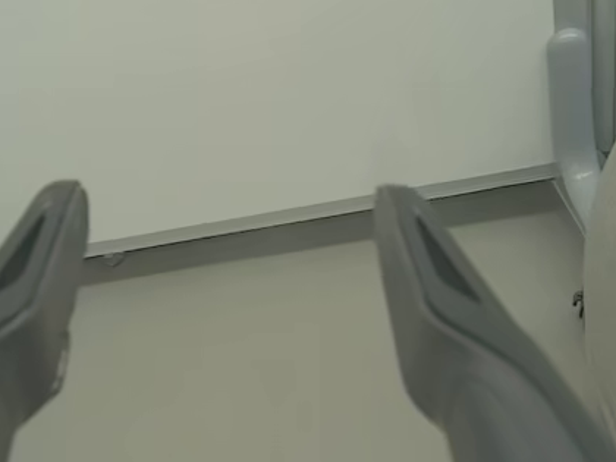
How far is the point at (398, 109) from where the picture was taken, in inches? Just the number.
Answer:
30.7
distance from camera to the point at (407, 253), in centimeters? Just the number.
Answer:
9.7
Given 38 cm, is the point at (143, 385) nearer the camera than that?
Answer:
No.
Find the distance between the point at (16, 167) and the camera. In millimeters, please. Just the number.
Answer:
817
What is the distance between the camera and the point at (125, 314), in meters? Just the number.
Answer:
0.890
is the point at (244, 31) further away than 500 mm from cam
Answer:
Yes.
